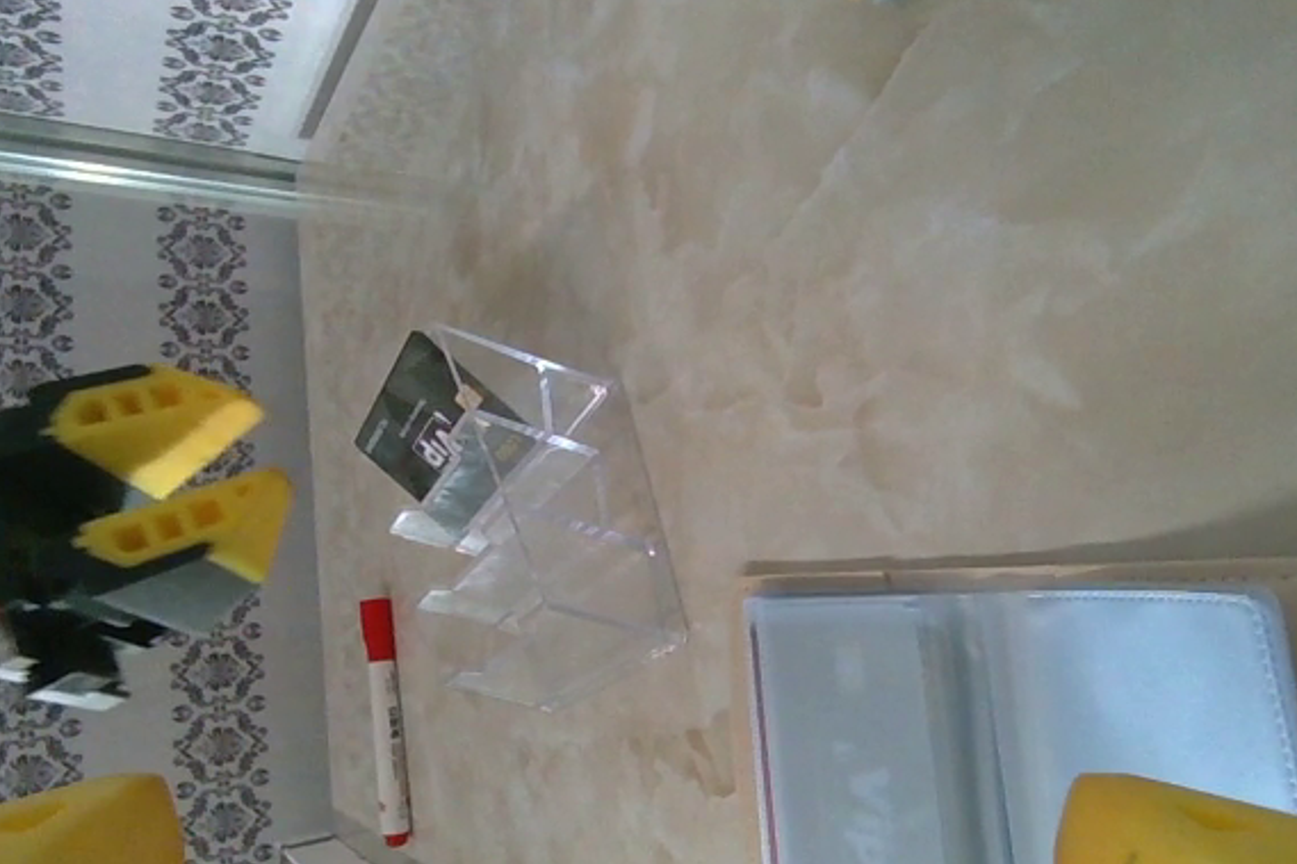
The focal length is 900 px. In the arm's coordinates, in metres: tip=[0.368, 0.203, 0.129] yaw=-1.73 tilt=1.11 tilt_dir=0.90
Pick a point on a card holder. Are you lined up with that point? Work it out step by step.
Card holder: at (1163, 701)
Where the gripper would land, going straight down: (1186, 692)
Offset right in the picture ~ -0.004 m
Offset up in the picture ~ -0.003 m
Picture right, in the arm's axes = (cos(yaw), sin(yaw)) = (cos(-1.73), sin(-1.73)) = (-0.159, -0.987)
Picture up, in the arm's axes = (-sin(yaw), cos(yaw)) = (0.987, -0.159)
Move = offset right * picture right + offset up * picture up = -0.004 * (-0.159, -0.987) + (-0.003) * (0.987, -0.159) = (-0.002, 0.004) m
Target = tip + move = (0.368, 0.203) + (-0.002, 0.004) = (0.366, 0.207) m
Length of the move = sqrt((-0.002)**2 + 0.004**2) = 0.004 m
Lined up (within 0.02 m)? 0.004 < 0.02, so yes
